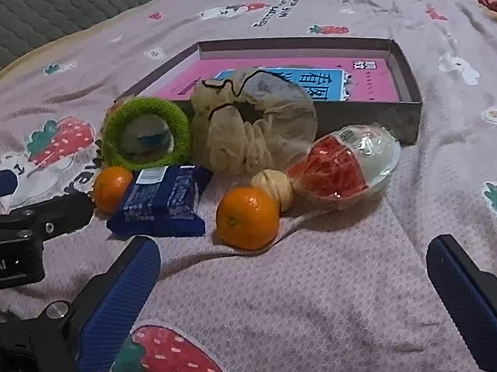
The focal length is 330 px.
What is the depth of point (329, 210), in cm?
21.7
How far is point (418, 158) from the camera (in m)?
0.254
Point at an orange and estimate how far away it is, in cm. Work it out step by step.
Location: (246, 215)
Edges: (216, 218), (279, 218)
Apparent span = 279 − 216 = 63 px
True span ≈ 3.8 cm
Distance from the camera = focal length × true span / apparent span = 330 × 3.8 / 63 = 19.9 cm
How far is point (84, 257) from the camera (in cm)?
18.5
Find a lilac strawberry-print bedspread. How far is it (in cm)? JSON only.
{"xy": [324, 344], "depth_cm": 14.5}
